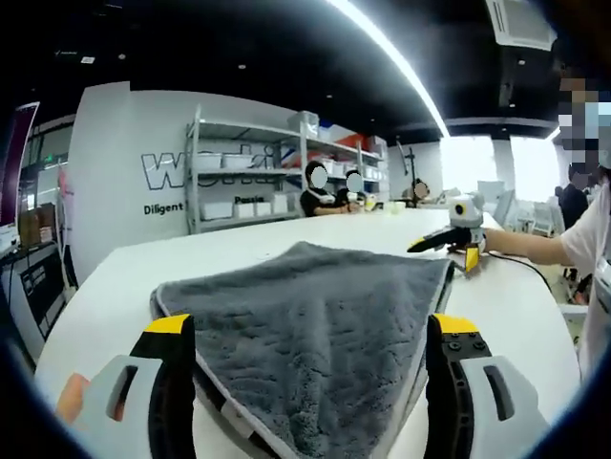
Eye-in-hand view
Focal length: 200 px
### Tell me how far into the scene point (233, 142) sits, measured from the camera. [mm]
2524

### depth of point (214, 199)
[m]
2.444

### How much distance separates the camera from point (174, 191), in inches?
80.9

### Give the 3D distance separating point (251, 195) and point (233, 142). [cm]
83.3

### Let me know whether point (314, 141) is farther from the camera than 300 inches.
no

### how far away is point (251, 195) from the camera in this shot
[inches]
111.5

